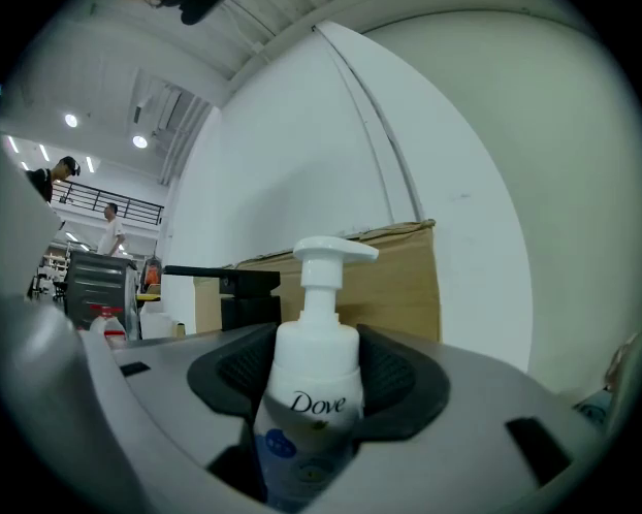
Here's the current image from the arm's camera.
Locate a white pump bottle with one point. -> (306, 394)
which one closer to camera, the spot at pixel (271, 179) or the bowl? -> No bowl visible.
